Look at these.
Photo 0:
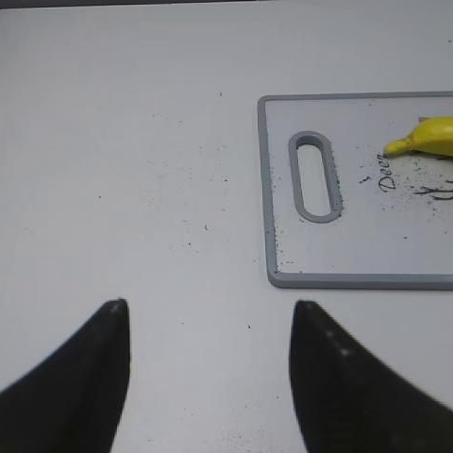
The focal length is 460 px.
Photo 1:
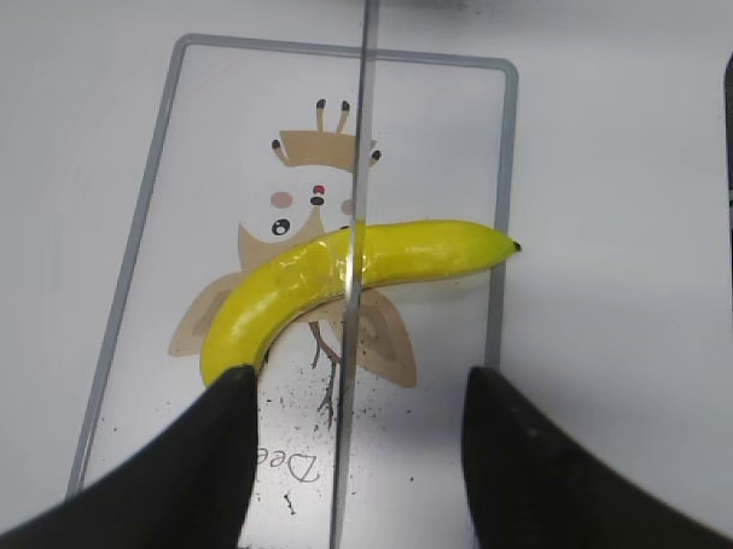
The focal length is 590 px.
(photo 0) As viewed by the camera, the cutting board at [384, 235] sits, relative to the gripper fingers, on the right.
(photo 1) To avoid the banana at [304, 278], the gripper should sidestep right.
